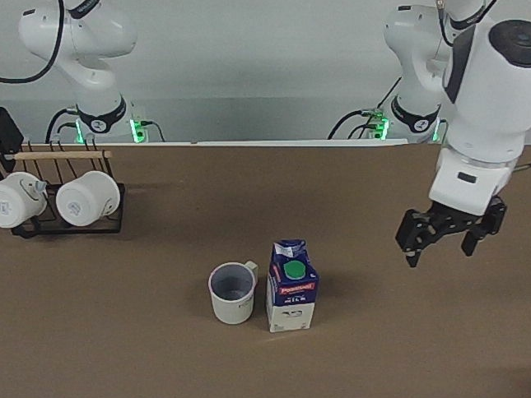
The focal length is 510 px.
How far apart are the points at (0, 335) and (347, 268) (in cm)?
68.2
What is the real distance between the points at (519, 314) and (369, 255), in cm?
30.9
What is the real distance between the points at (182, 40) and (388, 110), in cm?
75.8
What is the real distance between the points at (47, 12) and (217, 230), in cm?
59.0
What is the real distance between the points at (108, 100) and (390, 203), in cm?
72.3
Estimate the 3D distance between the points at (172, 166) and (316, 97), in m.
0.90
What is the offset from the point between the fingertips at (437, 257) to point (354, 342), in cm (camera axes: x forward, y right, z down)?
18.3, -9.3, 16.4
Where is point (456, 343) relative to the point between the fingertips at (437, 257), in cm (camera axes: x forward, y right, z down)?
18.2, 9.8, 16.6
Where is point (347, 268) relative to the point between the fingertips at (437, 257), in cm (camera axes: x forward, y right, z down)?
28.1, -9.0, 3.1
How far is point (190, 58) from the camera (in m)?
1.75
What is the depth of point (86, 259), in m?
1.04
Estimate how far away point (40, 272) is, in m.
1.02
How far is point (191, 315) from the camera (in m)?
0.97
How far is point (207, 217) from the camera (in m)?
1.11
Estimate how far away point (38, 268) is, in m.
1.03
